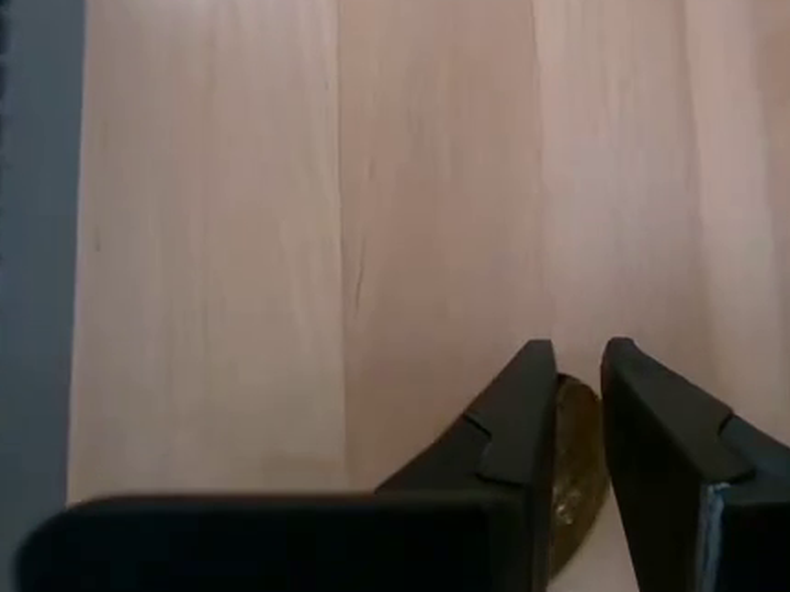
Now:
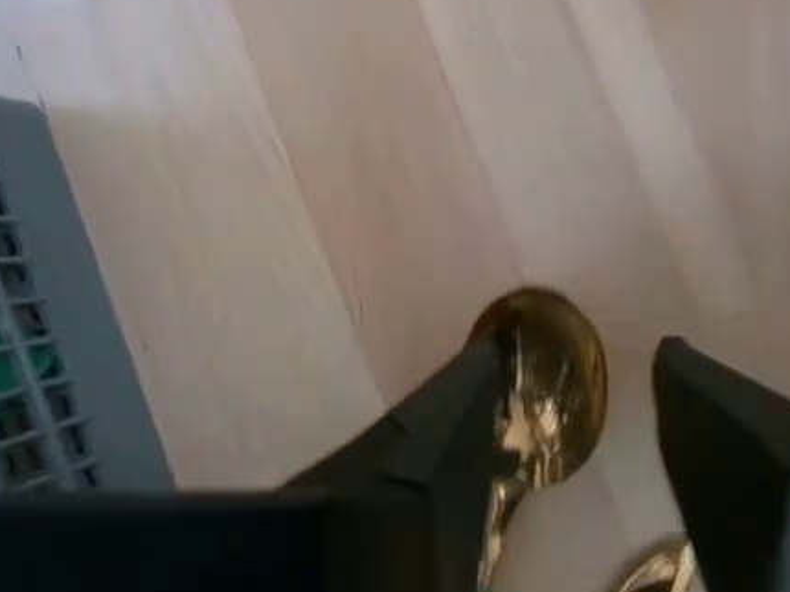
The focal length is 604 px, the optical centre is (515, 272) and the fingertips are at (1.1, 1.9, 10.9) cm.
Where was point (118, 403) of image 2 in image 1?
[41, 302]
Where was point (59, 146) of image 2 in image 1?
[88, 8]
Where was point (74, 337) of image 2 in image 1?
[22, 213]
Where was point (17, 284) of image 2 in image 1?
out of view
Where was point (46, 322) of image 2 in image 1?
out of view
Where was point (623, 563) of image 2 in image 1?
out of view
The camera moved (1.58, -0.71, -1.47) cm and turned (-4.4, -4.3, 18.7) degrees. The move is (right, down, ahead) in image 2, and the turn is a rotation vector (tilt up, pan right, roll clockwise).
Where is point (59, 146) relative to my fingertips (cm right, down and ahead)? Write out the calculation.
In image 1: (88, 8)
Lens distortion: small
Without the rotation = (88, 8) rotated by (4.4, 4.3, -18.7) degrees = (76, 110)
Parallax in y = 110 - 146 = -36 px
Pixels from centre = 110 - 272 = -162 px
Depth = (focal length * move down - pixels from centre * move ahead) / parallax = (604 * (-0.71) - (-162) * (-1.47)) / (-36) = (-428.84 - 238.14) / (-36) = -666.98 / (-36) = 18.5 cm
Right of the camera = (x - centre x) * depth / focal length = (59 - 515) * 18.5 / 604 = -14.0 cm
Down from the camera = (y - centre y) * depth / focal length = (146 - 272) * 18.5 / 604 = -3.9 cm
From the fingertips = (right, down, depth) - fingertips = (-14.0, -3.9, 18.5) - (1.1, 1.9, 10.9) = (-15.1, -5.8, 7.6) cm
Between the fingers? no
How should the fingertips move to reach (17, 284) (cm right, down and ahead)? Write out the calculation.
In image 1: out of view, so can't triangulate
Estimated depth: about 15.9 cm
Right of the camera: about -13.3 cm
Down from the camera: about 0.3 cm
From the fingertips = (right, down, depth) - fingertips = (-13.3, 0.3, 15.9) - (1.1, 1.9, 10.9) = (-14.4, -1.6, 5.0) cm
Between the fingers? no
